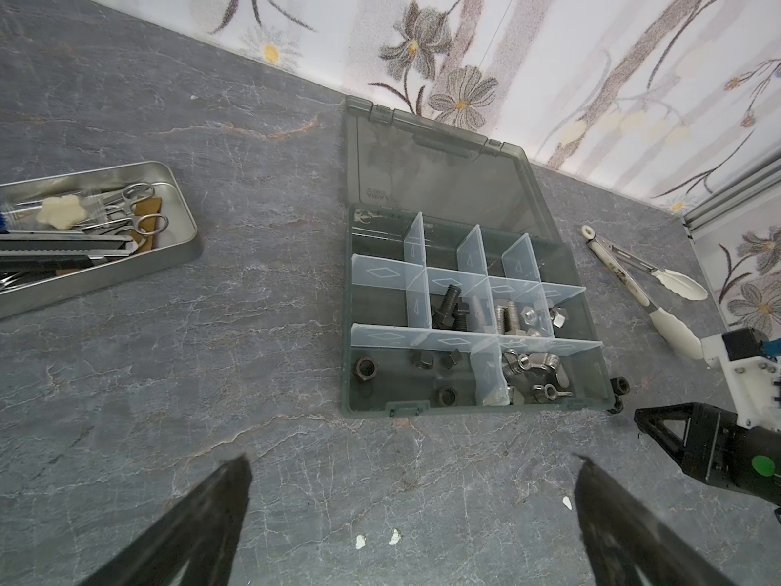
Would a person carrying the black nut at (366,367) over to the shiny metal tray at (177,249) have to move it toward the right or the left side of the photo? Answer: left
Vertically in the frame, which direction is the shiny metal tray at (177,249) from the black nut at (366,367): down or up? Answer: up
